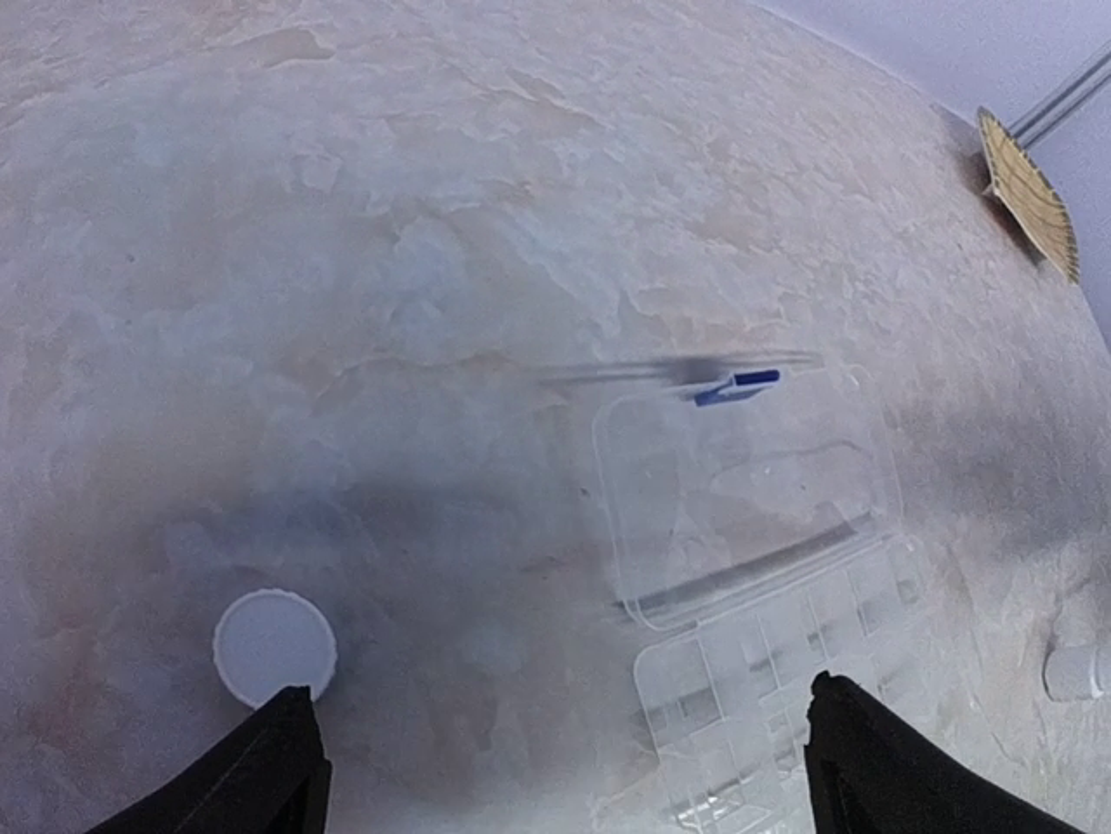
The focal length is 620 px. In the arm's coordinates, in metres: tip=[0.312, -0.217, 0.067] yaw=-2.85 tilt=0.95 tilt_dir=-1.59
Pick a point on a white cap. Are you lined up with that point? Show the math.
White cap: pixel (275, 642)
Going straight down, the gripper lands at: (474, 709)
Error right in the picture ~ -0.051 m
Error up in the picture ~ 0.013 m
Picture right, in the arm's axes = (cos(yaw), sin(yaw)) = (cos(-2.85), sin(-2.85)) = (-0.958, -0.287)
Picture up, in the arm's axes = (-sin(yaw), cos(yaw)) = (0.287, -0.958)
Move = error right * picture right + error up * picture up = -0.051 * (-0.958, -0.287) + 0.013 * (0.287, -0.958) = (0.053, 0.002) m
Target = tip + move = (0.312, -0.217) + (0.053, 0.002) = (0.365, -0.215) m
Length of the move = sqrt(0.053**2 + 0.002**2) = 0.053 m
Lined up (within 0.02 m)? 0.053 >= 0.02, so no
